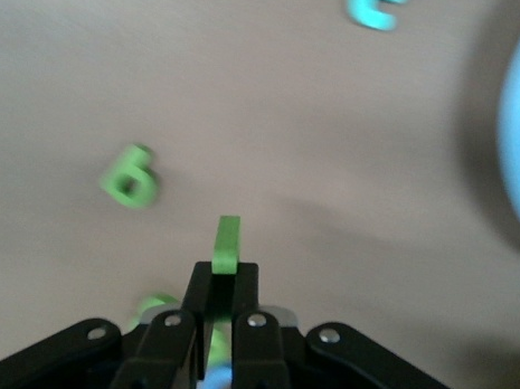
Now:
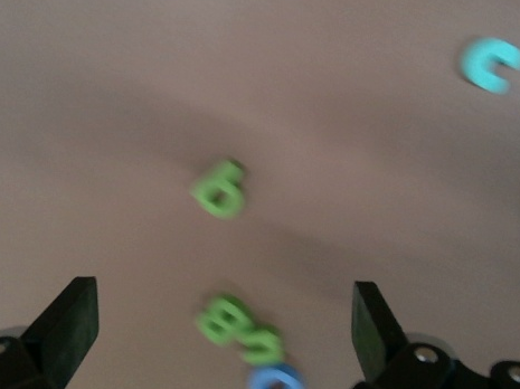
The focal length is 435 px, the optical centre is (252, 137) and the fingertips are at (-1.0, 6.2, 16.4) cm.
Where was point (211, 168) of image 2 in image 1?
[118, 156]
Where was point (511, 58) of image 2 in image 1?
out of view
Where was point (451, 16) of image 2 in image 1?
out of view
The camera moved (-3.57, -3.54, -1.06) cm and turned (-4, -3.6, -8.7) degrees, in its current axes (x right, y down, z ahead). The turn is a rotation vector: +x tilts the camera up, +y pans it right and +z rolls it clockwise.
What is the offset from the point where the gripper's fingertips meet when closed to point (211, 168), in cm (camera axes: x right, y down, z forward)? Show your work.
In image 1: (118, 156)
Lens distortion: small
Corrected for the turn = (118, 156) rotated by (4, 3.6, 8.7) degrees = (148, 108)
Parallax in x = 148 − 211 = -63 px
Pixels from centre = 148 − 252 = -104 px
Depth = (focal length × move right − pixels from centre × move ahead) ÷ parallax = (435 × (-3.57) − (-104) × (-1.06)) ÷ (-63) = (-1552.95 − 110.24) ÷ (-63) = -1663.19 ÷ (-63) = 26.4 cm
Right of the camera = (x − centre x) × depth ÷ focal length = (211 − 252) × 26.4 ÷ 435 = -2.5 cm
Down from the camera = (y − centre y) × depth ÷ focal length = (168 − 137) × 26.4 ÷ 435 = 1.9 cm
From the fingertips = (right, down, depth) − fingertips = (-2.5, 1.9, 26.4) − (-1.0, 6.2, 16.4) = (-1.5, -4.3, 10.0) cm
If I closed now, would that point be between the fingertips? no
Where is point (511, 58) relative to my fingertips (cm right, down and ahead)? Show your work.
In image 1: out of view, so can't triangulate
Depth ≈ 21.9 cm
Right of the camera ≈ 13.2 cm
Down from the camera ≈ -4.0 cm
From the fingertips = (right, down, depth) − fingertips = (13.2, -4.0, 21.9) − (-1.0, 6.2, 16.4) = (14.2, -10.2, 5.5) cm
If I closed now, would that point be between the fingertips? no
